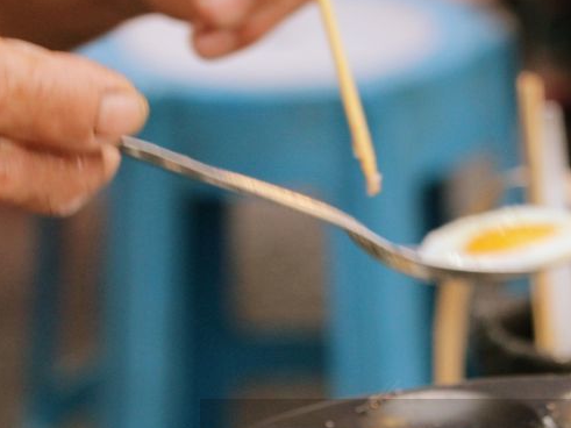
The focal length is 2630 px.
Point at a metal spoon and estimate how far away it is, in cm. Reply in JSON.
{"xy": [377, 243], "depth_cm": 57.8}
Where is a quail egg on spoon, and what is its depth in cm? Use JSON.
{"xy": [514, 239], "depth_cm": 62.7}
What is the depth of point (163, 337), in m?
0.975
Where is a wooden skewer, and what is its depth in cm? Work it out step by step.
Position in the image: (550, 191)
Endpoints: (529, 72), (565, 358)
Span in the image = √((565 - 529)² + (358 - 72)²) = 288 px
True span ≈ 7.3 cm
Depth = focal length × true span / span in the image = 2630 × 7.3 / 288 = 66.7 cm
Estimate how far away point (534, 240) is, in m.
0.625
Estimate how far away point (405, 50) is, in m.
0.976
